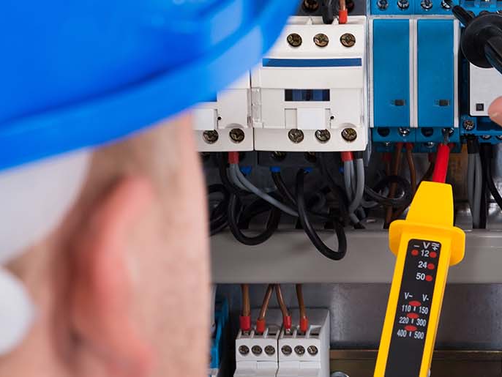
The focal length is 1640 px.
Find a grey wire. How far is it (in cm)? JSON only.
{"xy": [259, 192], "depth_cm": 65.2}
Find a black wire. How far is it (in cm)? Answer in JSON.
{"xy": [312, 230], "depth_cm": 64.3}
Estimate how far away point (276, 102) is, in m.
0.623
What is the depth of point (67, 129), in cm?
28.3
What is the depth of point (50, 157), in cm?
28.4
